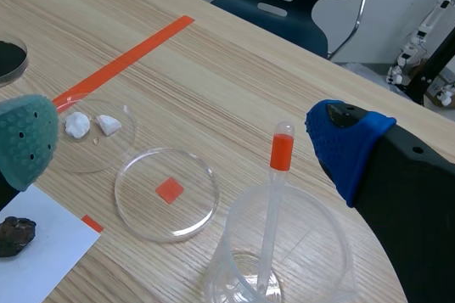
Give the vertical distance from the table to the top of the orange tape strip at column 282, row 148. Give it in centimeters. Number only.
13
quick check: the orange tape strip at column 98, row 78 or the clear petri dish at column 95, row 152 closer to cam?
clear petri dish
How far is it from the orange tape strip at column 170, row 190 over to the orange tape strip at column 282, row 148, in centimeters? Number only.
14
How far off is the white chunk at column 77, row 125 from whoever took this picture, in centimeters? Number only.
31
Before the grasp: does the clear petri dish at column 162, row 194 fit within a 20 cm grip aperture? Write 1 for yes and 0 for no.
1
